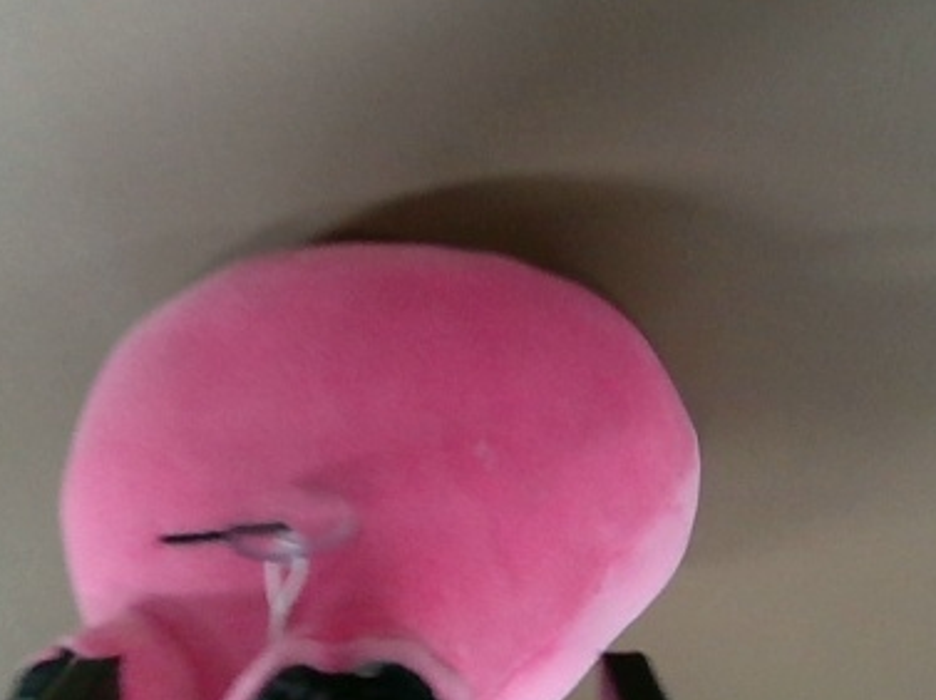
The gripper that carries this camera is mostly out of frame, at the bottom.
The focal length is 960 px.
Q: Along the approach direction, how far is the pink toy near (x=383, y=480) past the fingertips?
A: 4.7cm.
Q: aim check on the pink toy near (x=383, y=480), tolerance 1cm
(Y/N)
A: N.
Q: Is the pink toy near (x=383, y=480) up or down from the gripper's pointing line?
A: Up.
